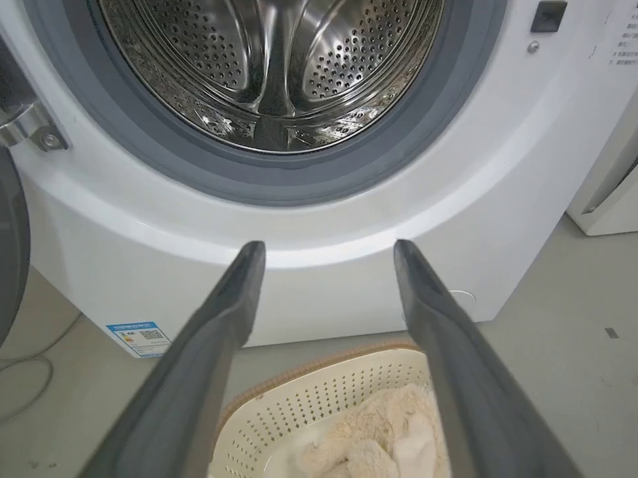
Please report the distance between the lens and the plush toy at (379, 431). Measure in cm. 36.2 centimetres.
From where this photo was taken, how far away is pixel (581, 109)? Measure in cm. 26.5 centimetres.
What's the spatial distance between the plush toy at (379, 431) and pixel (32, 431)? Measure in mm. 551 millimetres.
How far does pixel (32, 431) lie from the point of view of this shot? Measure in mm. 518 millimetres.
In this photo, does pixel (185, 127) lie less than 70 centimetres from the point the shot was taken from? Yep.
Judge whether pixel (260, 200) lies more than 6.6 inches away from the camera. Yep.
